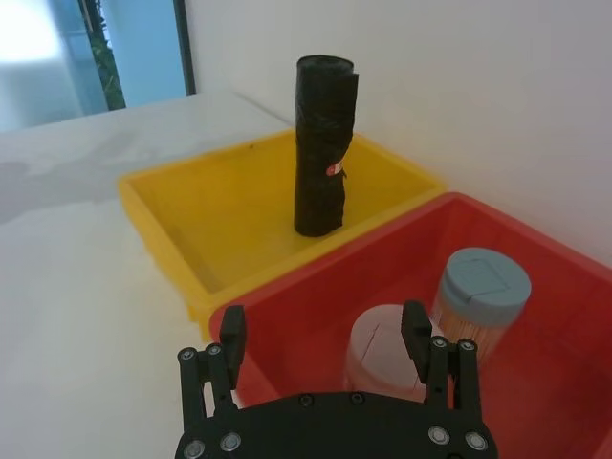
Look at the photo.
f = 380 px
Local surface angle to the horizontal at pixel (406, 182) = 79°
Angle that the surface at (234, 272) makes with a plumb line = 90°
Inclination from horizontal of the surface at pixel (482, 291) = 5°
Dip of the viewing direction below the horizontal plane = 39°
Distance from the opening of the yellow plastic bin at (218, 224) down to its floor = 70 mm
